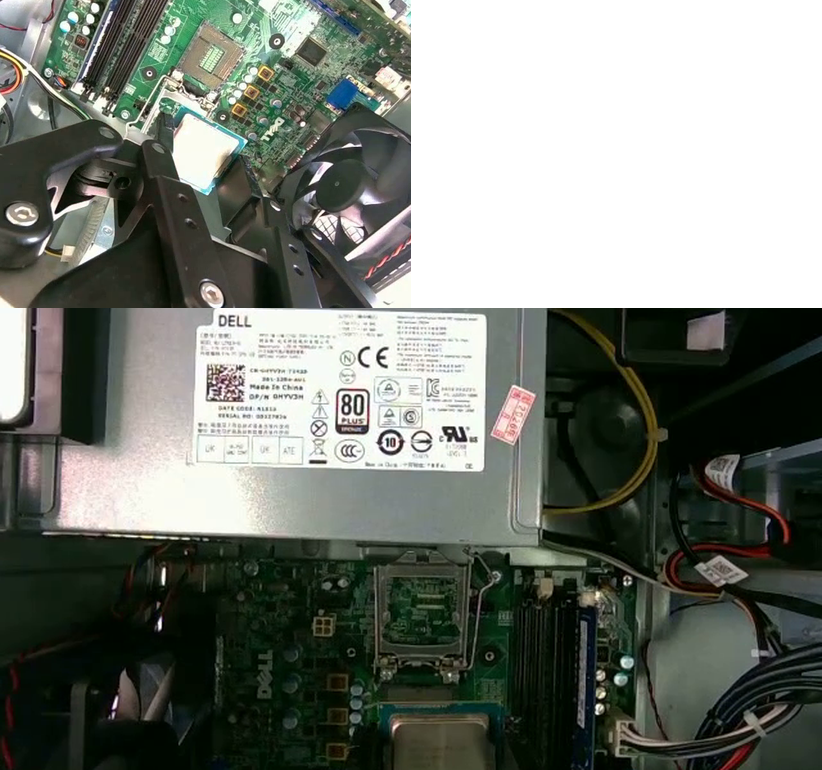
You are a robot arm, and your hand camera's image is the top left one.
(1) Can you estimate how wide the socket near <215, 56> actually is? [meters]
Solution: 0.04 meters
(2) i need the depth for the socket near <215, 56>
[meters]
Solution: 0.24 meters
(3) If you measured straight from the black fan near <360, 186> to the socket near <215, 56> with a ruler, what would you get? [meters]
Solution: 0.14 meters
